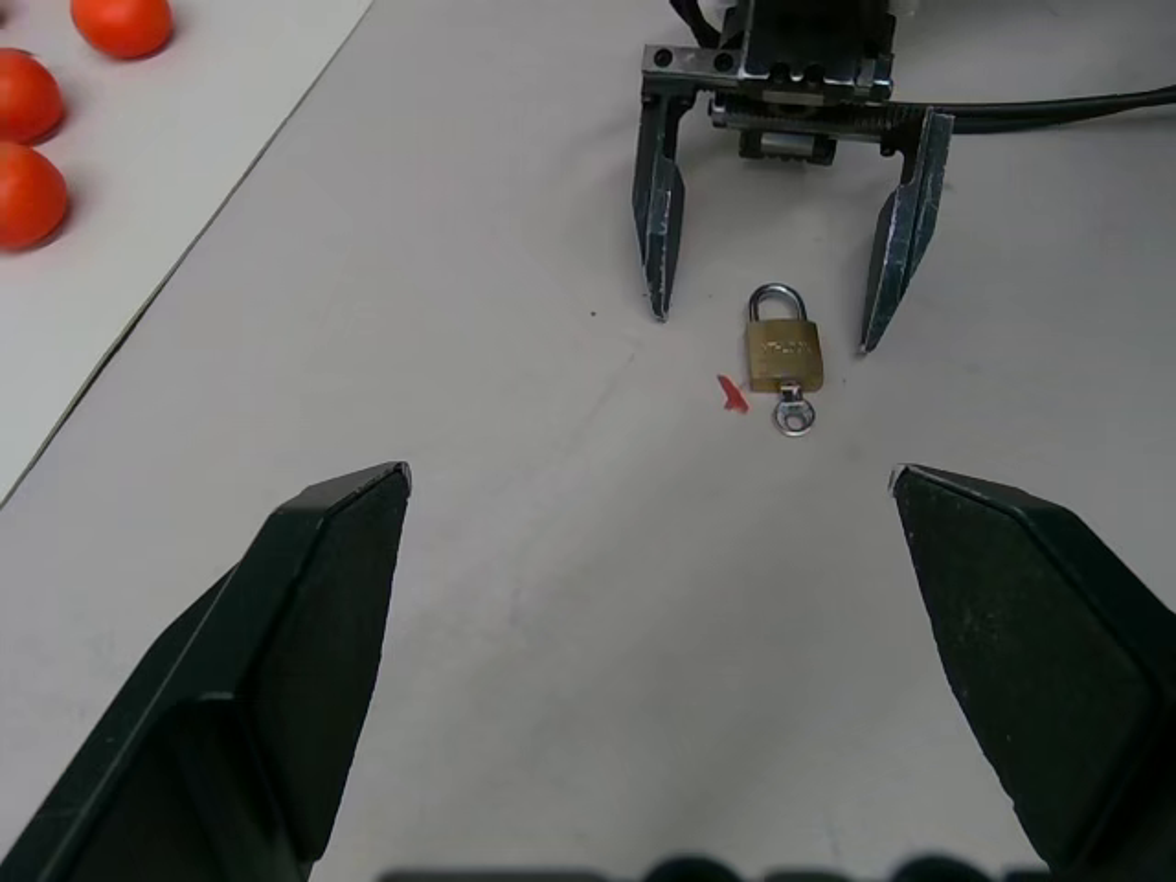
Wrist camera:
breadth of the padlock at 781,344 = 2 centimeters.
